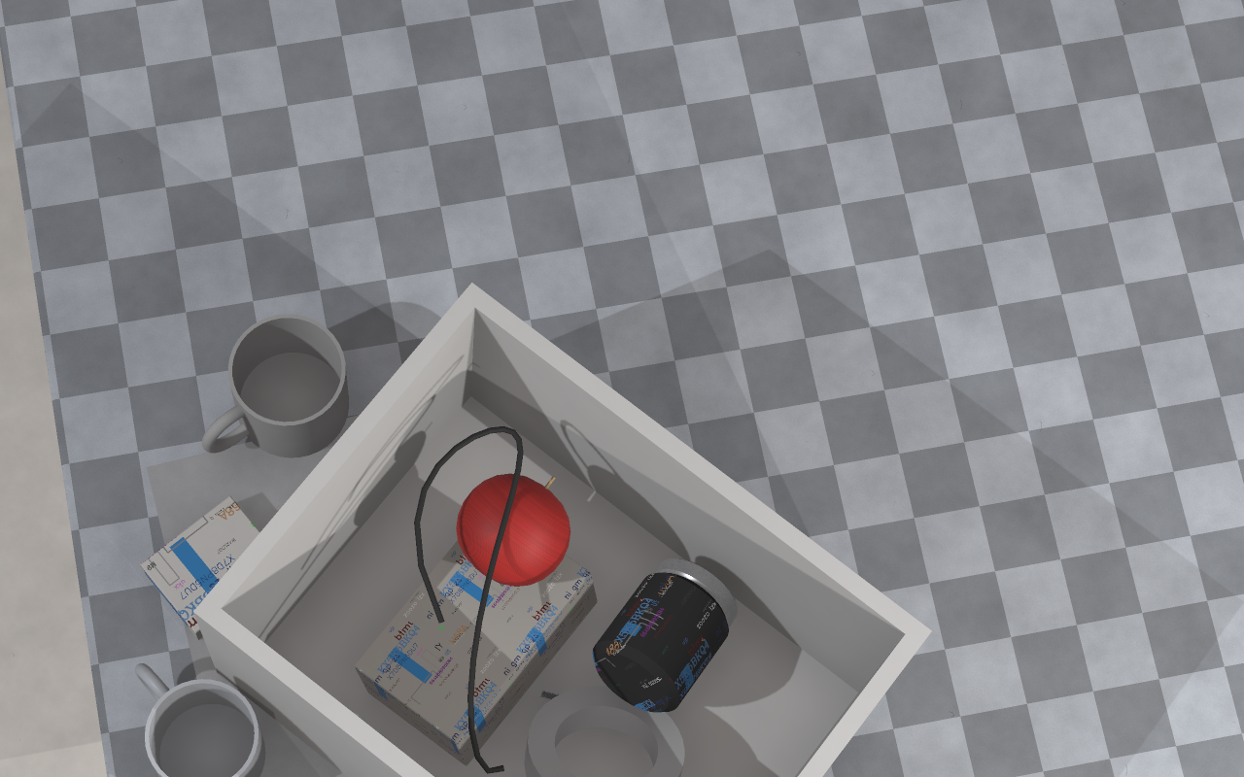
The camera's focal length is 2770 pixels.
Where along the depth axis is pixel (824, 592), counting from the camera? A rough figure will do.
1.9 meters.

distance camera the mug at (201, 729)
A rough figure will do.
2.1 meters.

Need depth of pixel (1179, 557) from the camera. A rough figure will do.
2.1 meters.

Judging from the image, how far is pixel (946, 333) from the box at (199, 558)? A rough figure will do.
0.6 meters.

How far back from the lens is the box at (199, 558)? A rough figure will do.
2.1 meters.

